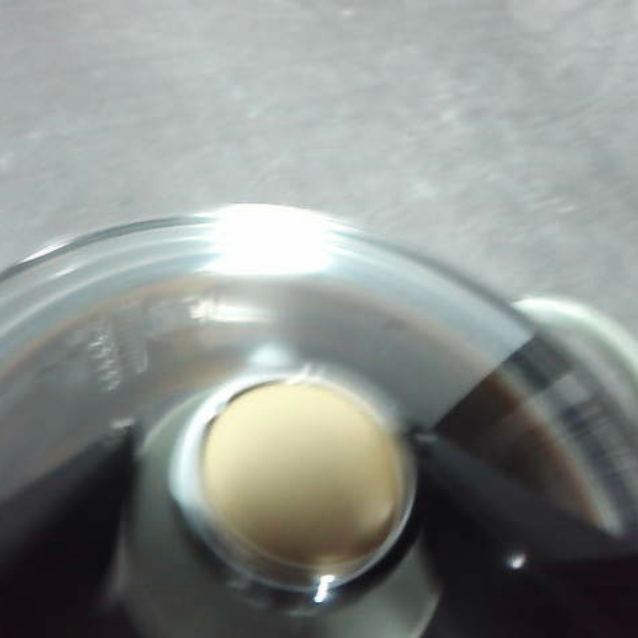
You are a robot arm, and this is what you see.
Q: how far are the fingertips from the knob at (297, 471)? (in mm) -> Around 20 millimeters to the knob at (297, 471).
